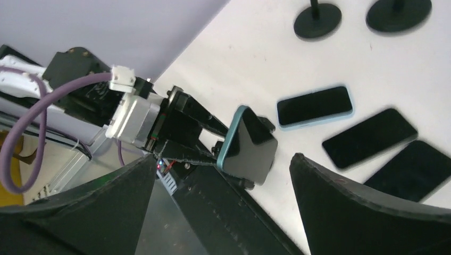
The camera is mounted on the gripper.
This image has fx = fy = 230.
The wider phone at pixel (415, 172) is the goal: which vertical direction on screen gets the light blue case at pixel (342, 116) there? down
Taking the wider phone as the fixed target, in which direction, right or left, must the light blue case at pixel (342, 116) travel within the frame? right
